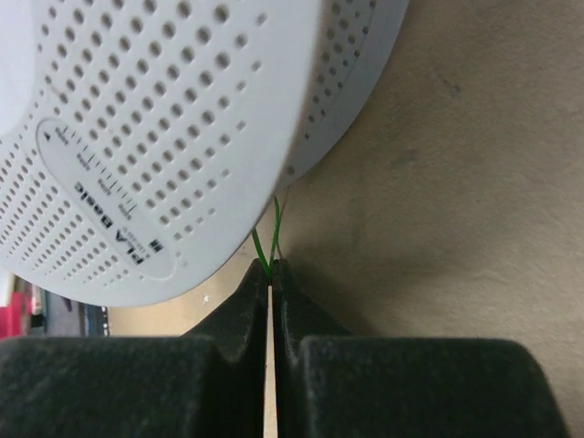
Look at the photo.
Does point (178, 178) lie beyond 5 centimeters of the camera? Yes.
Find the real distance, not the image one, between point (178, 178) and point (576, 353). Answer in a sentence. That's roughly 8.6 centimeters.
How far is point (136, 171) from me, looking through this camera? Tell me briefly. Roughly 8.4 centimeters.
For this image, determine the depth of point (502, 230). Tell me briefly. About 9.0 centimeters.
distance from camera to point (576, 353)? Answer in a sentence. Its depth is about 7.9 centimeters.
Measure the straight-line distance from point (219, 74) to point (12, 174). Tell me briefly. Roughly 7.4 centimeters.
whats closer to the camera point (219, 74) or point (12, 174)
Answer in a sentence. Point (219, 74) is closest.
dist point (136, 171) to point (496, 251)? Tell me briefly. Around 8.2 centimeters, point to point.
